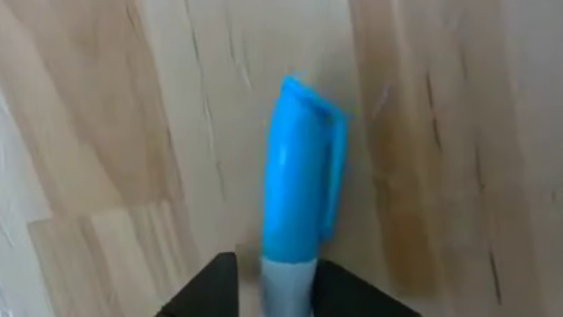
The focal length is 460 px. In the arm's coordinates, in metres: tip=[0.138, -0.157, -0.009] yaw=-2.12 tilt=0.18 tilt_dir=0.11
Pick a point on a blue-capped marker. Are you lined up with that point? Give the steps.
Blue-capped marker: at (308, 128)
Going straight down, the gripper lands at: (281, 277)
Gap right in the picture ~ 0.005 m
Gap up in the picture ~ 0.036 m
Picture right, in the arm's axes = (cos(yaw), sin(yaw)) = (cos(-2.12), sin(-2.12)) = (-0.522, -0.853)
Picture up, in the arm's axes = (-sin(yaw), cos(yaw)) = (0.853, -0.522)
Move = gap right * picture right + gap up * picture up = 0.005 * (-0.522, -0.853) + 0.036 * (0.853, -0.522) = (0.028, -0.023) m
New position = tip + move = (0.138, -0.157) + (0.028, -0.023) = (0.166, -0.180) m
Length of the move = sqrt(0.028**2 + (-0.023)**2) = 0.036 m
Lined up (within 0.02 m)? 0.036 >= 0.02, so no
